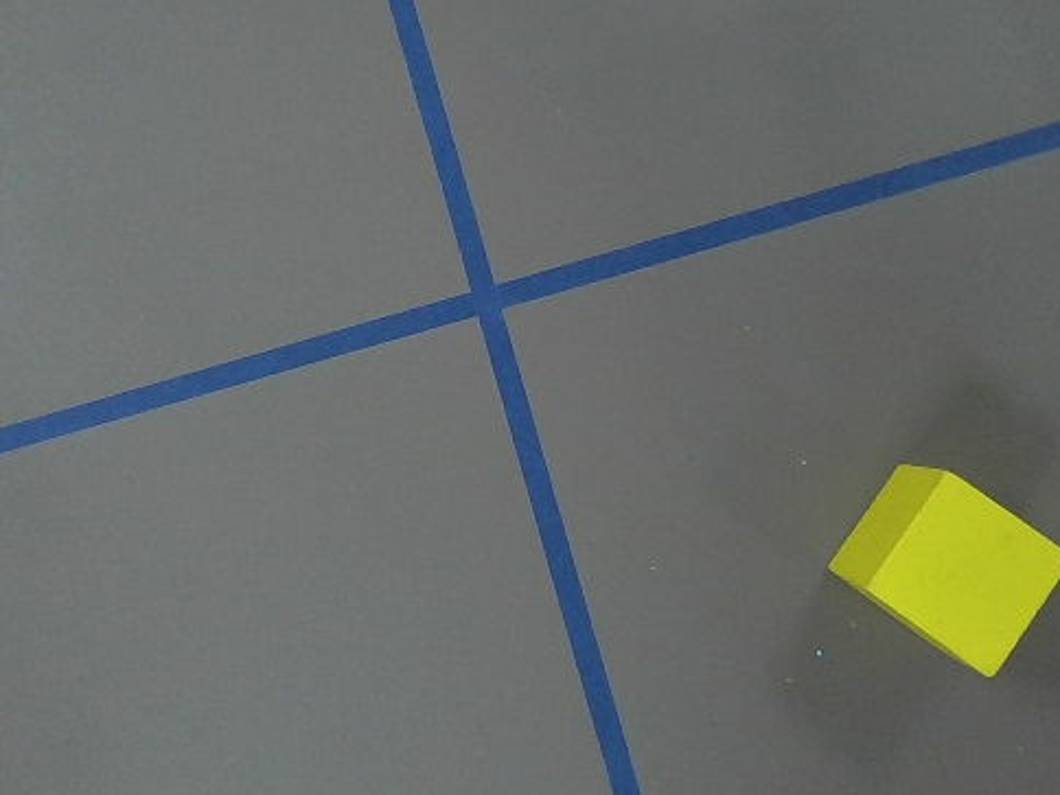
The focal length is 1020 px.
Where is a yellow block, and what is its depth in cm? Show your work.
Pixel: (955, 566)
Edge pixels: (869, 508), (1032, 619)
Apparent size = √((1032 − 869)² + (619 − 508)²) = 197 px
Actual size ≈ 6.5 cm
Depth = focal length × actual size ÷ apparent size = 1020 × 6.5 ÷ 197 = 33.7 cm
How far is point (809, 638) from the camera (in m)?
0.384
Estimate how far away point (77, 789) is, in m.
0.394
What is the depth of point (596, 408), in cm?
39.6
